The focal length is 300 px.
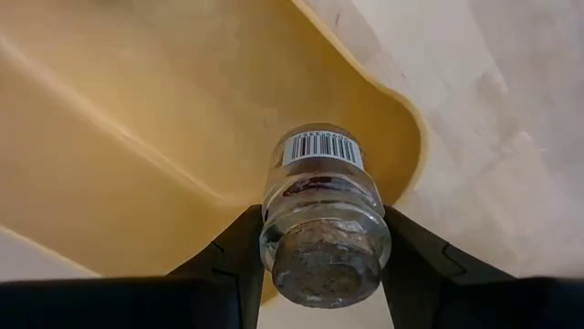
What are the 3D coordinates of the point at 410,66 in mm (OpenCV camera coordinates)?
(67, -57, 169)

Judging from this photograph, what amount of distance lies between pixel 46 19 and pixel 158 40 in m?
0.05

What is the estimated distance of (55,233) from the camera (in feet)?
0.41

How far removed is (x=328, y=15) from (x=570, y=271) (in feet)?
0.99

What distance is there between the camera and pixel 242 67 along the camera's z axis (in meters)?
0.16

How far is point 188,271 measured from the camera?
0.06m

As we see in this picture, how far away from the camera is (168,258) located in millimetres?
155

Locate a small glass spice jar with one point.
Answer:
(324, 212)

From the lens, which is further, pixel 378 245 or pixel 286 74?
pixel 286 74

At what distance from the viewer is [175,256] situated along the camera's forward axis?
15.9cm

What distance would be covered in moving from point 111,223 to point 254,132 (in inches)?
3.51

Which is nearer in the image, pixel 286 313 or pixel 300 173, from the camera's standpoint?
pixel 300 173

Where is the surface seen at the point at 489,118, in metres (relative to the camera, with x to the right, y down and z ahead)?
(0.124, -0.030, 0.186)

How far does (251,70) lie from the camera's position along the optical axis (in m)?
0.16

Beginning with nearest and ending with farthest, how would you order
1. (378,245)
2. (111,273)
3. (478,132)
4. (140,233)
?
(378,245)
(111,273)
(140,233)
(478,132)

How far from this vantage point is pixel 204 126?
177 millimetres

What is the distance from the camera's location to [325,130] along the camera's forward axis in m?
0.11

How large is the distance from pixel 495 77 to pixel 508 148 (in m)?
0.05
